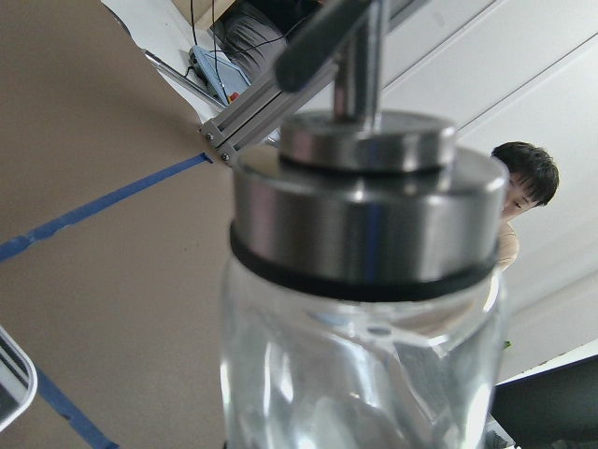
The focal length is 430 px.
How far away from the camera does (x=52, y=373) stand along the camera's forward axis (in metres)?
0.248

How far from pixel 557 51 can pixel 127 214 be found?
2.363m

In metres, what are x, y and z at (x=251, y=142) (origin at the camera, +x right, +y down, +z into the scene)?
(-0.062, -0.104, 0.556)

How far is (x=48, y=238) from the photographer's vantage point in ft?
0.973

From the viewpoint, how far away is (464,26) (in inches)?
83.91

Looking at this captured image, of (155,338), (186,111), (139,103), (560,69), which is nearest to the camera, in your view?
(155,338)

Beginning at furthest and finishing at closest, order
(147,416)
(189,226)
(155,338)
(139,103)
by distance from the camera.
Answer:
(139,103), (189,226), (155,338), (147,416)

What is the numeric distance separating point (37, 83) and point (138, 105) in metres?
0.122

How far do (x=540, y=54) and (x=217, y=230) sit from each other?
87.68 inches

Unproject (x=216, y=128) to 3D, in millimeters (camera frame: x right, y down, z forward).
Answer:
(-108, -122, 558)

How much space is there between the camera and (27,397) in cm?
20.9

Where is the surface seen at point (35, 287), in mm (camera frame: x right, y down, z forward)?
(-165, 40, 269)

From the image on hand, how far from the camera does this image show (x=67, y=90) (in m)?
0.406

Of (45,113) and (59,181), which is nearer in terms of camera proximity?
(59,181)

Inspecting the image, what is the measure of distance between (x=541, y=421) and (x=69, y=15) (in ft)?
3.129

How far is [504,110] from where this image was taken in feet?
7.231

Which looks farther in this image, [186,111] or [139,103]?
[186,111]

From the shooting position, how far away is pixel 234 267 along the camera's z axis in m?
0.389

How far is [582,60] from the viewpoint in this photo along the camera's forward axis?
2.055 metres

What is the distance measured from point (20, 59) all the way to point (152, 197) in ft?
0.534

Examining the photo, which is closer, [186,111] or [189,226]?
[189,226]

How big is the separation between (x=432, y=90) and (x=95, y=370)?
2296mm

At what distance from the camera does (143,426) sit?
274 mm
